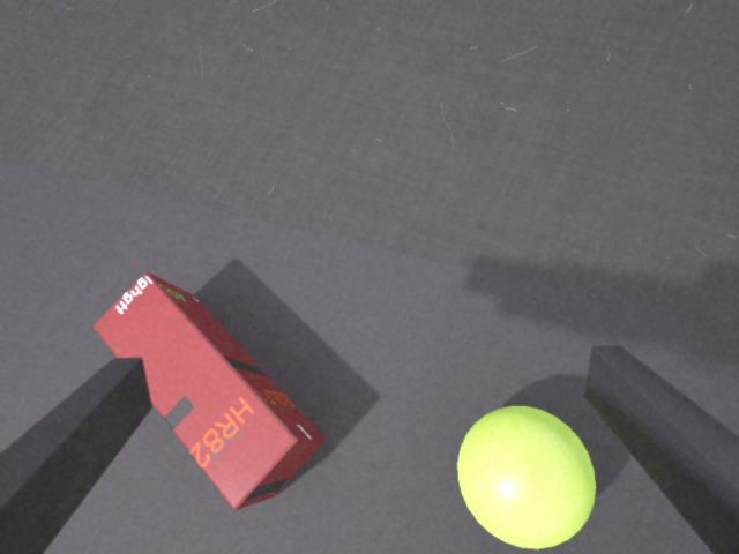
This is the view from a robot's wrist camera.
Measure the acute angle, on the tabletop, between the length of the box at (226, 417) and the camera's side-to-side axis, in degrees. 43 deg.
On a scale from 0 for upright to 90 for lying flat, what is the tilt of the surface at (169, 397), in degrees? 90 deg.
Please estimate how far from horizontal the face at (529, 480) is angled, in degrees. 4 deg.
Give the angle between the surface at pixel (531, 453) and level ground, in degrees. 22 deg.
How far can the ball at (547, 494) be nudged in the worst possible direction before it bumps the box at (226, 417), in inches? 2.1 inches.
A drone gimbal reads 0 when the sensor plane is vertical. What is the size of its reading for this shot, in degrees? 68 deg.
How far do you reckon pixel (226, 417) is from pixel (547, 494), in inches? 4.2 inches.
